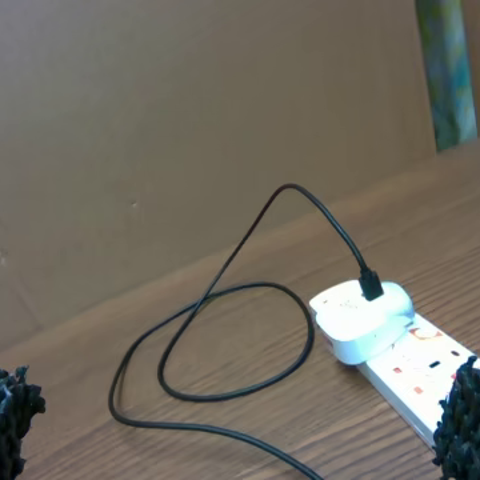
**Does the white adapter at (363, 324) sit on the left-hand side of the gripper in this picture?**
No.

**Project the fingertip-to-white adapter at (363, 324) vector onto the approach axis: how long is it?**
~18.8 centimetres.

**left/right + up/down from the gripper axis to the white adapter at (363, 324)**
8.9 centimetres to the right, 11.6 centimetres down.

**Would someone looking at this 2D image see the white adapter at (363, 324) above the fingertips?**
Yes.

